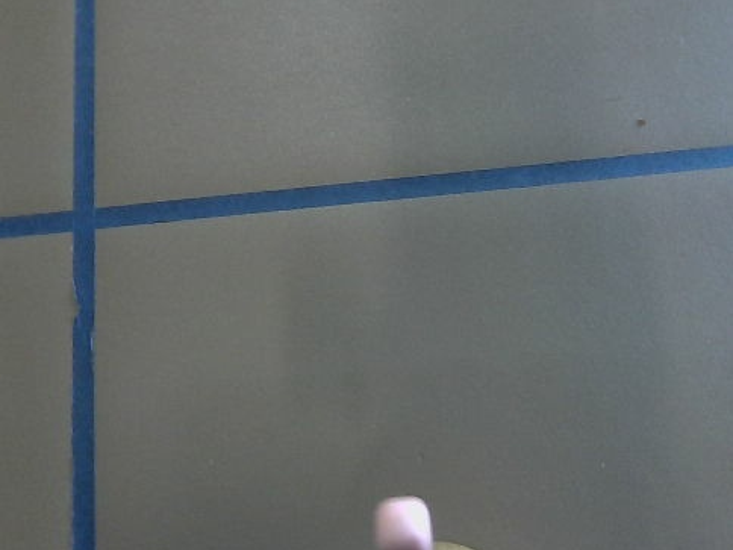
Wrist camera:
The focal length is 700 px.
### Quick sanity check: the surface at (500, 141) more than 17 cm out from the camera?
yes

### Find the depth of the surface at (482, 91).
around 33.2 cm

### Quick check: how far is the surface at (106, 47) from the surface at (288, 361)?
around 17.9 cm

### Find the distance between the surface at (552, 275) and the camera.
around 31.3 cm

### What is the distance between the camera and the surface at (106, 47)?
around 35.1 cm

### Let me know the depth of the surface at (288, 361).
around 31.6 cm

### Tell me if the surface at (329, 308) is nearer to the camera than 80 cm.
yes

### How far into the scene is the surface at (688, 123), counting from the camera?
around 32.1 cm

